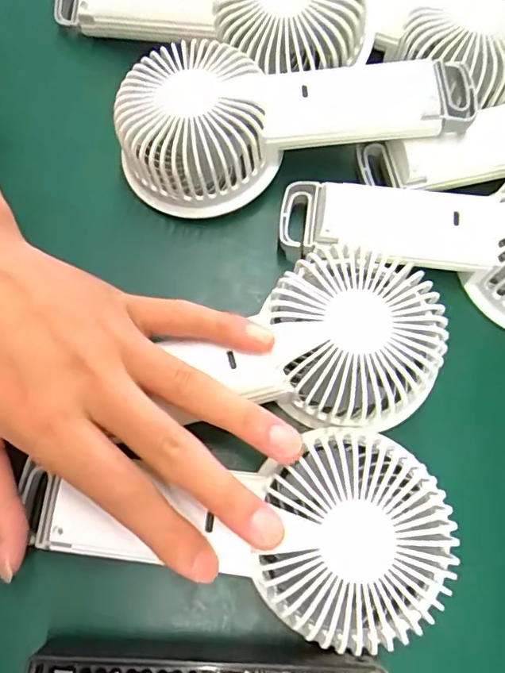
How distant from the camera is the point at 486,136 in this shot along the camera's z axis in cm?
27.0

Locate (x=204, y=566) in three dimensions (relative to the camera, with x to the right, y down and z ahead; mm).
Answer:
(-18, 87, 188)

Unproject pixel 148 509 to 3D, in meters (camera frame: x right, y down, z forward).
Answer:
(-0.038, 0.063, 0.181)

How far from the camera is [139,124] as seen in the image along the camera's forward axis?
24.2 centimetres

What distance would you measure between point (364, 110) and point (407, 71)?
0.033 meters

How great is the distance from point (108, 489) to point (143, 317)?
0.073 m

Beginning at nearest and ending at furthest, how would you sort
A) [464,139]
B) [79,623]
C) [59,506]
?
[59,506] → [79,623] → [464,139]

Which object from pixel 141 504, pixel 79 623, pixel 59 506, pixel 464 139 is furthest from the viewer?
pixel 464 139

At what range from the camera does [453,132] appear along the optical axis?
257 mm

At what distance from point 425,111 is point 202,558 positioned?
22.8cm

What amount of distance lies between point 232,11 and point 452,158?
0.141 meters

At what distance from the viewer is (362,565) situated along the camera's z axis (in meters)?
0.185

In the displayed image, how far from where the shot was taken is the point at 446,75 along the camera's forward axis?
266mm

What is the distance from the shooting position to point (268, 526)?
0.181m

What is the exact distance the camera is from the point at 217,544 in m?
0.198

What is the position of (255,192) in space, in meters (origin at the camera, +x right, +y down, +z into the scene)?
(0.002, -0.078, 0.269)

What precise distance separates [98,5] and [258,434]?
25.9cm

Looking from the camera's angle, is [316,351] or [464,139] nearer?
[316,351]

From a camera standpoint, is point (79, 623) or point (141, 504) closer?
point (141, 504)

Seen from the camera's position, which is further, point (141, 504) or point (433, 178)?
point (433, 178)

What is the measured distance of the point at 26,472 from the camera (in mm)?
219

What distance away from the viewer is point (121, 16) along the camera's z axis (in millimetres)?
281

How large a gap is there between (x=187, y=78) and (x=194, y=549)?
0.215 m
